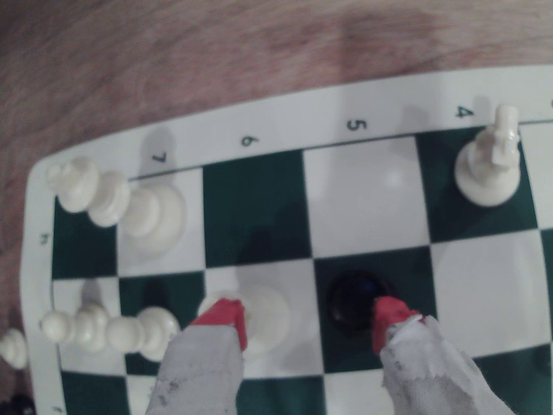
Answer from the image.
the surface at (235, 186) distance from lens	17 cm
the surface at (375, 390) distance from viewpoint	14 cm
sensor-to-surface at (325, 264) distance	15 cm
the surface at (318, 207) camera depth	16 cm
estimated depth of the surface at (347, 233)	15 cm
